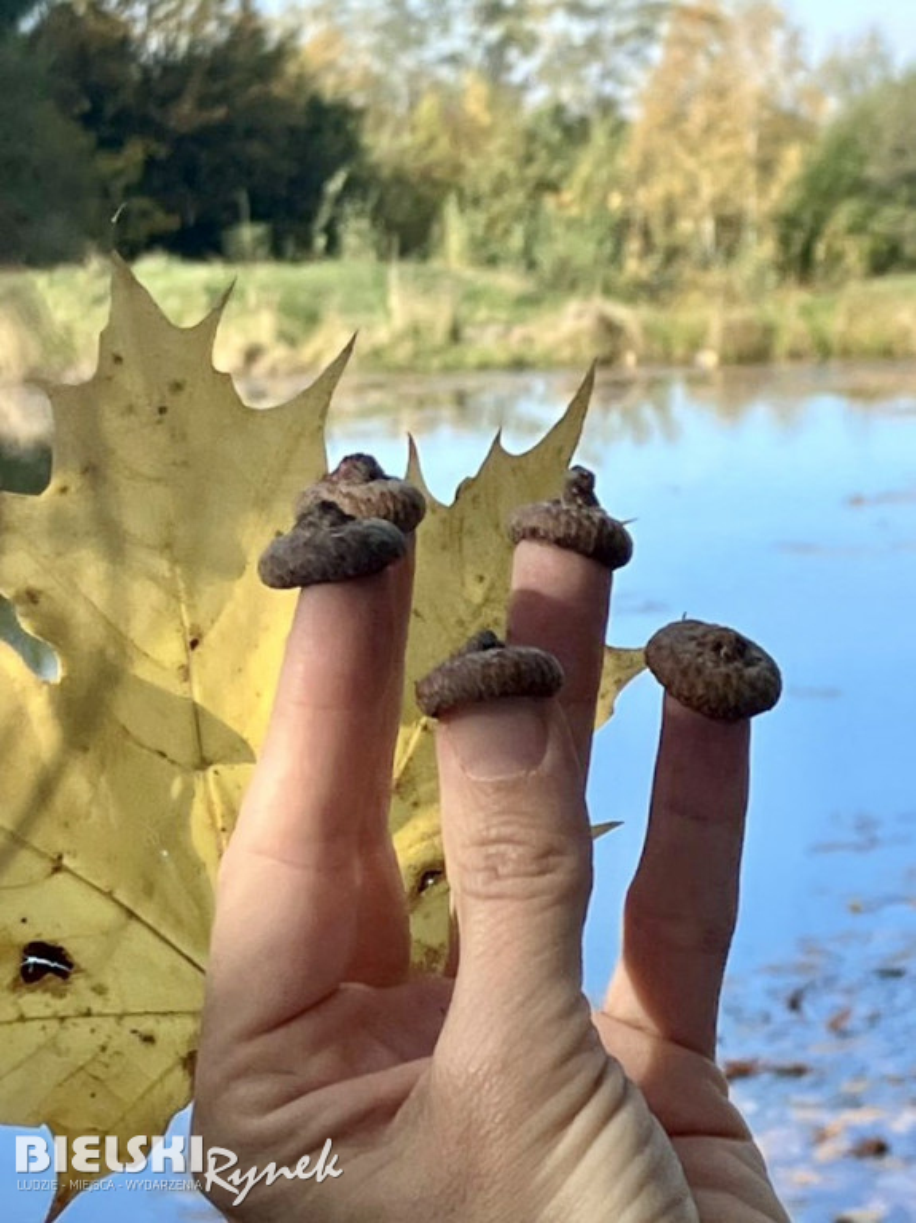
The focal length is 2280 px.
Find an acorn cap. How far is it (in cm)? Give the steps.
Pixel: (488, 675)
Endpoints: (416, 690), (558, 663)
Size in pixels = sqrt((558 - 416)^2 + (690 - 663)^2) = 145 px
True size: about 2.0 cm
Distance from the camera = focal length * true size / size in pixels = 2280 * 2.0 / 145 = 31.4 cm
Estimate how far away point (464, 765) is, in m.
0.319
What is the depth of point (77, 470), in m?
0.390
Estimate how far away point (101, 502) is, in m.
0.389
